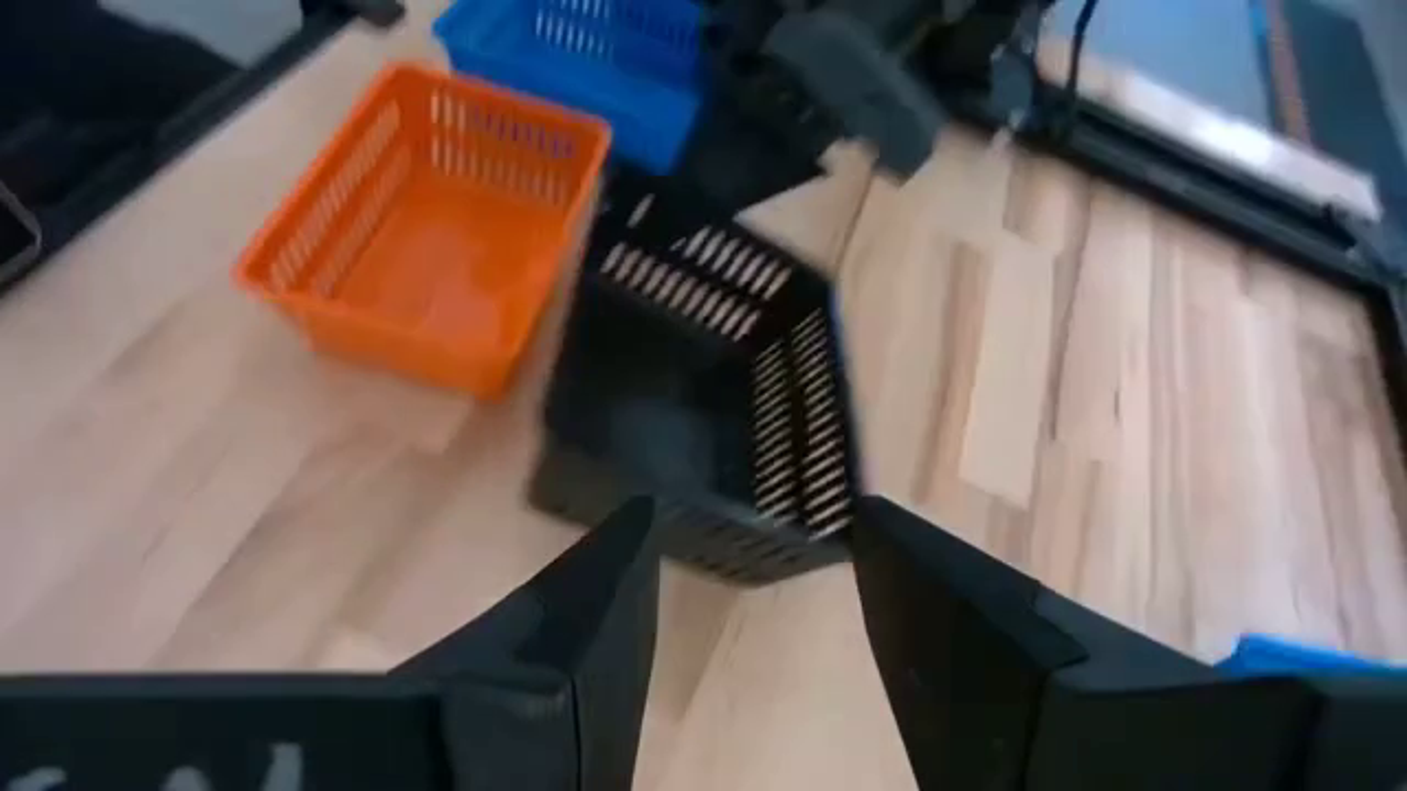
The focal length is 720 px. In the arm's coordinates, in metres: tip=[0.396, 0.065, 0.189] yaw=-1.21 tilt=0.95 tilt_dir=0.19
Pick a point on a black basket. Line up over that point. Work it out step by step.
Black basket: pixel (704, 418)
Where the gripper would land: (605, 723)
Offset right in the picture ≈ 0.035 m
Offset up in the picture ≈ 0.136 m
Picture right, in the arm's axes = (cos(yaw), sin(yaw)) = (cos(-1.21), sin(-1.21)) = (0.353, -0.936)
Picture up, in the arm's axes = (-sin(yaw), cos(yaw)) = (0.936, 0.353)
Move = offset right · picture right + offset up · picture up = 0.035 · (0.353, -0.936) + 0.136 · (0.936, 0.353) = (0.140, 0.015) m
New position = tip + move = (0.396, 0.065) + (0.140, 0.015) = (0.536, 0.080) m
Length of the move = √(0.140² + 0.015²) = 0.141 m
Lined up before the move (within 0.02 m)? 0.141 ≥ 0.02, so no
